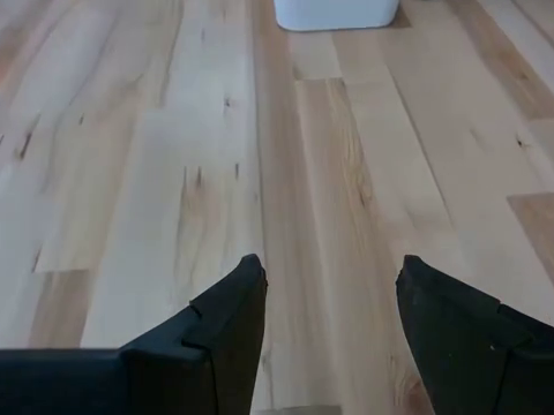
From the camera, how far is the spot at column 519, row 32 (centimetres)? Round it.
37

Depth reading at the spot at column 92, row 156 (centimetres)? Round it.
28

Next, the distance between the spot at column 519, row 32 and the spot at column 92, row 156. Report lengths in centimetres. Round it.
42

How far does the spot at column 246, row 174 lie from the point of view of this shot (centimetres)? Round it.
27

